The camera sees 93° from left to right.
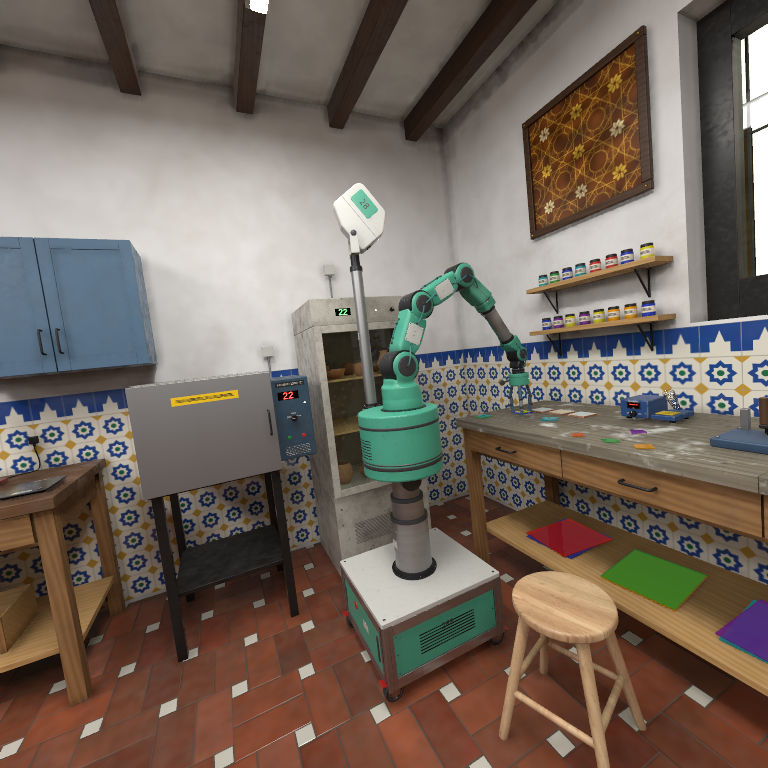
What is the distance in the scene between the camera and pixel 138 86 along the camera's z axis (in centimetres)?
196.5

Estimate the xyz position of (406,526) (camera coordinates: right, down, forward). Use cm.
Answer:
(9.3, 59.1, 149.1)

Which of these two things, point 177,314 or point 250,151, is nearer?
point 177,314

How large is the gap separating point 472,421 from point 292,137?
2.18 metres

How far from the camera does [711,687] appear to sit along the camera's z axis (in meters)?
1.24

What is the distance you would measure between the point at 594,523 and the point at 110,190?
322.6cm

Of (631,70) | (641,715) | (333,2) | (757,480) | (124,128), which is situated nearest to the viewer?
(757,480)

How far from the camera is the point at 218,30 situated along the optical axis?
6.043ft

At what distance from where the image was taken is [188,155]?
213.8 centimetres

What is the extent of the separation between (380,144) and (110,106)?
5.387 ft

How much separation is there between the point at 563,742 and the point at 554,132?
268.1 cm

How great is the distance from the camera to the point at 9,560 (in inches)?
72.88

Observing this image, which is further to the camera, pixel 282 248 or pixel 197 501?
pixel 282 248

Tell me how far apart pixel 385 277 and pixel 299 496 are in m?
1.69

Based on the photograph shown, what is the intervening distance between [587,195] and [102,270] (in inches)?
97.51

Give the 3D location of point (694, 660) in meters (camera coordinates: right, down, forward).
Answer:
(1.160, 1.033, 1.342)

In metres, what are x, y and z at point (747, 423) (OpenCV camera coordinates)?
(1.164, 0.127, 1.151)

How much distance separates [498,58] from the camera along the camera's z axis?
2.23m

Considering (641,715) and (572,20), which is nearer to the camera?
(641,715)

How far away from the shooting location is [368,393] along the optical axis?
1.68m

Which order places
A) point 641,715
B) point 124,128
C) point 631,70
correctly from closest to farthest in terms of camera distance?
1. point 641,715
2. point 631,70
3. point 124,128

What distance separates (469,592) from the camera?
141.7 centimetres

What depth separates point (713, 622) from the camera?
4.046ft
